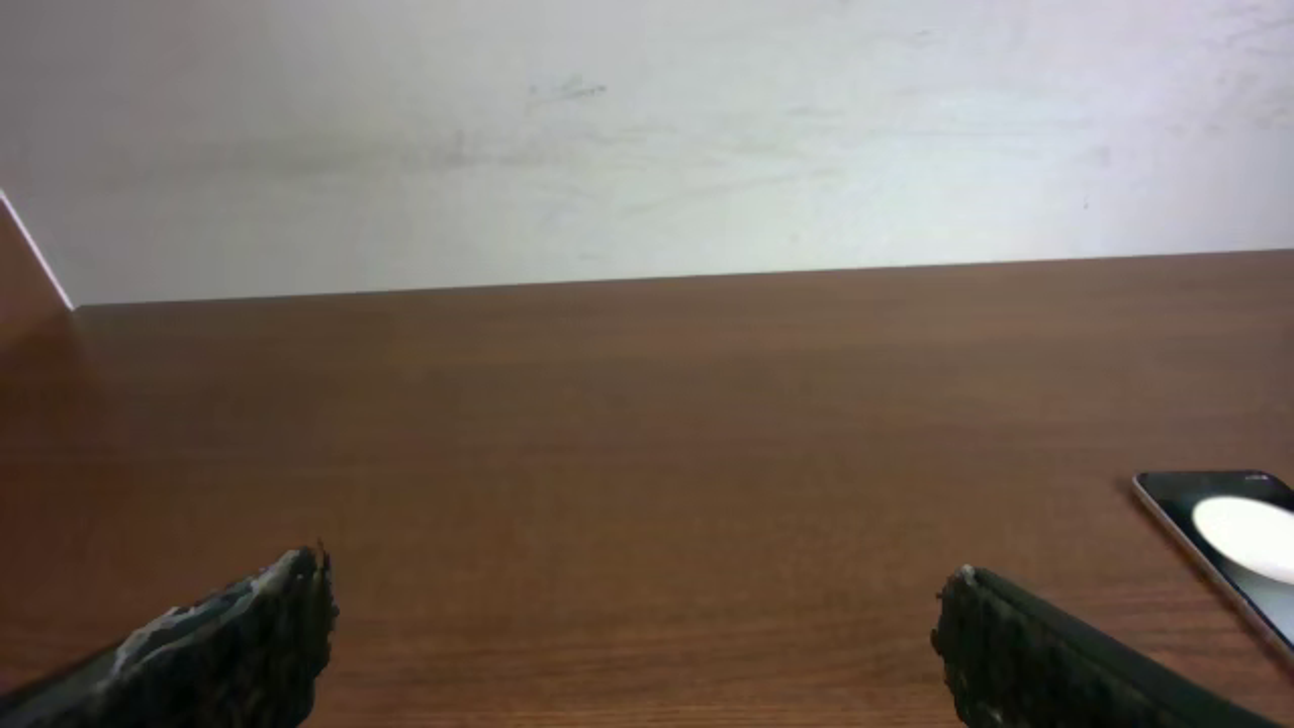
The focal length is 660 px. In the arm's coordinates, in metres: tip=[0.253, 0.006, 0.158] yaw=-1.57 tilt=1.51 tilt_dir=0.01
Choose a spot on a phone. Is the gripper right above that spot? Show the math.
Phone: pixel (1220, 508)
Where the gripper would land: below the image
Error right in the image ≈ 0.276 m
Error up in the image ≈ 0.182 m
Image right, in the arm's axes = (cos(yaw), sin(yaw)) = (cos(-1.57), sin(-1.57)) = (0.001, -1.000)
Image up, in the arm's axes = (-sin(yaw), cos(yaw)) = (1.000, 0.001)
Move = error right · image right + error up · image up = 0.276 · (0.001, -1.000) + 0.182 · (1.000, 0.001) = (0.182, -0.276) m
Target = tip + move = (0.253, 0.006) + (0.182, -0.276) = (0.435, -0.270) m
Length of the move = √(0.182² + (-0.276)²) = 0.331 m
Lined up (within 0.02 m)? 0.331 ≥ 0.02, so no
